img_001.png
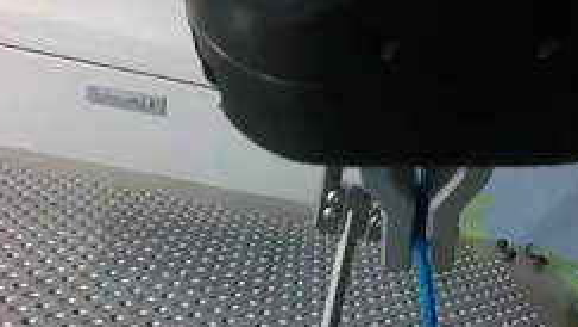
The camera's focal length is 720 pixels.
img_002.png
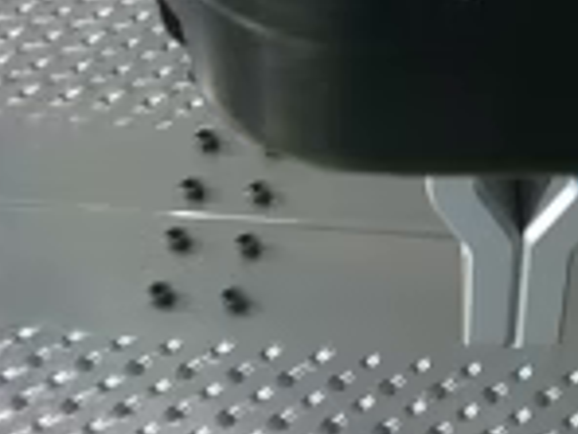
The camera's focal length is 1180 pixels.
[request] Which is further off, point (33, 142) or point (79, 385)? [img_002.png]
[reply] point (33, 142)
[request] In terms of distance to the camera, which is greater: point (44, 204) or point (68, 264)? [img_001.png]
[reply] point (44, 204)
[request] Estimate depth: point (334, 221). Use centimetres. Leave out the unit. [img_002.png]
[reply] 51.2
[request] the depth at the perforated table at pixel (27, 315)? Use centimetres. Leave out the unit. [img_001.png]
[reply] 39.8
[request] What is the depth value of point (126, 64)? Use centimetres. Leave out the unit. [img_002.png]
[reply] 59.2
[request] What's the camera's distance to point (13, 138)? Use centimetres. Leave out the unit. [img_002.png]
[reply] 56.3
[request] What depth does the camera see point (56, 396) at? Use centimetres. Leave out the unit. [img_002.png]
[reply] 46.5
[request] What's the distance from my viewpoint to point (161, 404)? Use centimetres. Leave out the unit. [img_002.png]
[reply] 45.8
